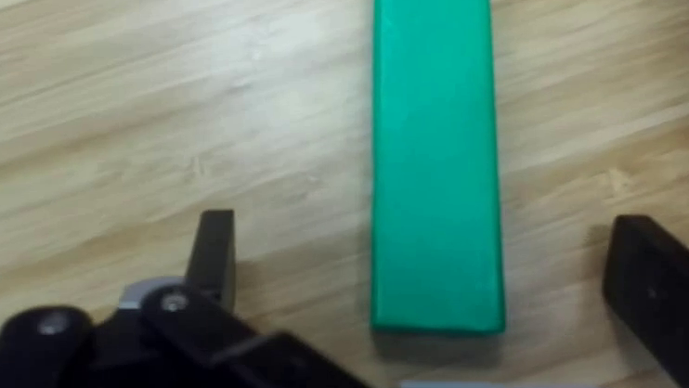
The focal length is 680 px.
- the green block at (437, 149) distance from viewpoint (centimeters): 16.2
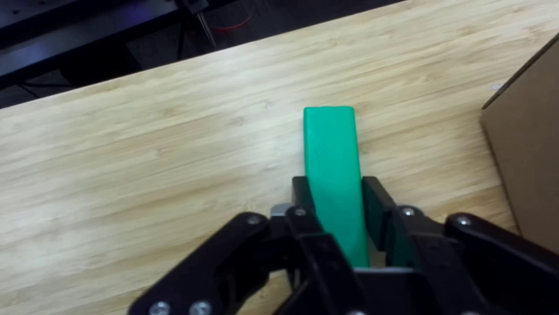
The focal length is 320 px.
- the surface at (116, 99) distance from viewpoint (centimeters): 21.3
